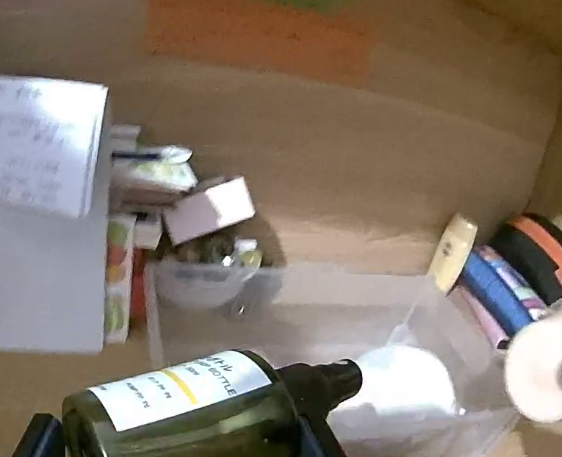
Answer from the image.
Tell me whether the spot at (x=429, y=367) is closer to the camera than the spot at (x=529, y=173).
1: No
2: Yes
2
Range to the spot at (x=409, y=113)?
1: 76.1 inches
2: 37.3 inches
3: 18.3 inches
4: 155.4 inches
3
Camera distance of the spot at (x=516, y=453)?
1: 4.6 inches
2: 13.2 inches
3: 9.3 inches
4: 6.6 inches
2
Find the real distance, not the image one, between the spot at (x=409, y=113) and the spot at (x=386, y=399).
1: 2.8 inches
2: 4.5 inches
3: 7.2 inches
4: 11.8 inches
4
Between the spot at (x=258, y=293) and the spot at (x=386, y=399), which is further from where the shot was taken?
1: the spot at (x=258, y=293)
2: the spot at (x=386, y=399)
1
From where this photo was taken, how far away is the spot at (x=438, y=306)?
1: 9.9 inches
2: 22.9 inches
3: 34.8 inches
4: 15.1 inches
4
Please compute the straight-line distance between the spot at (x=529, y=173) and the spot at (x=516, y=453).
1: 14.8 inches
2: 3.2 inches
3: 32.2 inches
4: 6.8 inches
1
